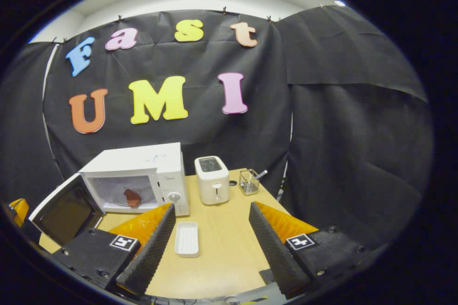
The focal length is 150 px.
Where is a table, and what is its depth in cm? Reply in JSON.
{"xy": [223, 256], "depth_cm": 34.3}
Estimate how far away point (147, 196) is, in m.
0.613
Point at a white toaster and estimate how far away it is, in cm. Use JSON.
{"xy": [211, 179], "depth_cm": 57.1}
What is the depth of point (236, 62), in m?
0.820
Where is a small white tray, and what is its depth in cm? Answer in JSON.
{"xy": [187, 239], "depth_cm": 40.6}
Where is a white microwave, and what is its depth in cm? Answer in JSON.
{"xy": [149, 162], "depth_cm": 50.2}
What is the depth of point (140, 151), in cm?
61.6
